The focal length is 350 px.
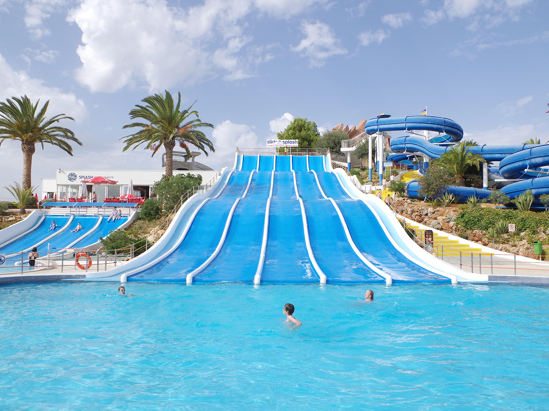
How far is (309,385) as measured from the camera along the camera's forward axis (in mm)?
5090

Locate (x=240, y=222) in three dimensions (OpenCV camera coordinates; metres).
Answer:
(-1.64, 0.80, 16.91)

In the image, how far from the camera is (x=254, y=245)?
48.0ft

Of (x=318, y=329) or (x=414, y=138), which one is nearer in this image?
(x=318, y=329)

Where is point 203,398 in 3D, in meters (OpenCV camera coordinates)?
(-0.95, 2.60, 4.73)

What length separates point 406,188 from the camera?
81.9ft

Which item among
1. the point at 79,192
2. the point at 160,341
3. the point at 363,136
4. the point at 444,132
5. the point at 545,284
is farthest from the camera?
the point at 363,136

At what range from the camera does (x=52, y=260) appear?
14.0 m

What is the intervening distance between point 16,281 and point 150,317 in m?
6.43

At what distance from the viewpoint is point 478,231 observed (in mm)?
17401

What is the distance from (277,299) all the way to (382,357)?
4.01m

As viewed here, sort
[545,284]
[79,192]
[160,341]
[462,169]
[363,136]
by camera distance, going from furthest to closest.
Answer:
[363,136] > [79,192] > [462,169] > [545,284] > [160,341]

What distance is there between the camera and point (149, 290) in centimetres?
1060

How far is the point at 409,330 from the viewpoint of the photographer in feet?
24.0

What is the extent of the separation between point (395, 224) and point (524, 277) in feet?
19.4

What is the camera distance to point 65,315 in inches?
328

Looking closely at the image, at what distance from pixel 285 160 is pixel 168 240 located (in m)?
21.5

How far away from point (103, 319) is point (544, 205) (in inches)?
835

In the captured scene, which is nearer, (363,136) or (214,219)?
(214,219)

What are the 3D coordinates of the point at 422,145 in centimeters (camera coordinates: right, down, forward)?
(1169, -475, 2717)

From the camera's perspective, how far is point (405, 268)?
12.5m

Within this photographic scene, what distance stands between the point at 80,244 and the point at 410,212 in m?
19.1

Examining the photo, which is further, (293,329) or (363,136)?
(363,136)
